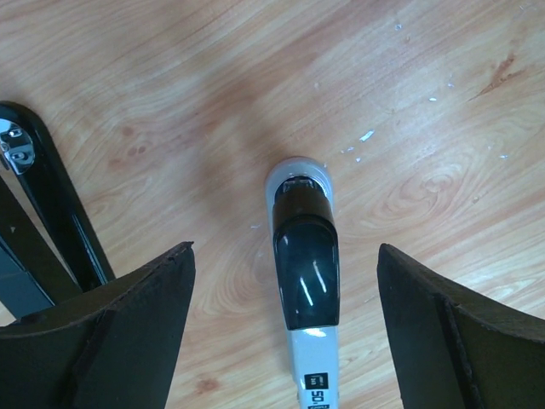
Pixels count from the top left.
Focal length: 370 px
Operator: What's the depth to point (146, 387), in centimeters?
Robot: 9.9 cm
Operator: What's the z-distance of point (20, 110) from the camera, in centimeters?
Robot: 18.6 cm
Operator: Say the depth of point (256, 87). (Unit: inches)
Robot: 7.3 in
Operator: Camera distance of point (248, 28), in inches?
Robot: 7.0 in
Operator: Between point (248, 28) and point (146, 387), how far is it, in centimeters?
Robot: 15.6 cm
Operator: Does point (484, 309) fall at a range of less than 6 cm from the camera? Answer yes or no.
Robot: no
